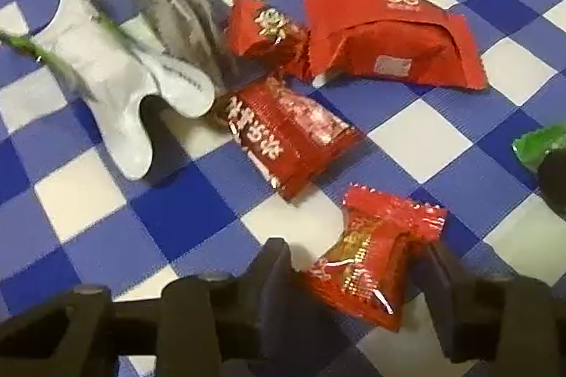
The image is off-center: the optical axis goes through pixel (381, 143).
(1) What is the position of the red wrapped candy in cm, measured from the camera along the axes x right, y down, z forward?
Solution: (0.4, 3.8, 15.4)
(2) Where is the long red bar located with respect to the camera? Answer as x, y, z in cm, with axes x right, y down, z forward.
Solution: (-2.5, 0.7, 18.7)
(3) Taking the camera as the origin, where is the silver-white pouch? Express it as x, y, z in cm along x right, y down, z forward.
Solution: (-8.9, -1.4, 18.7)
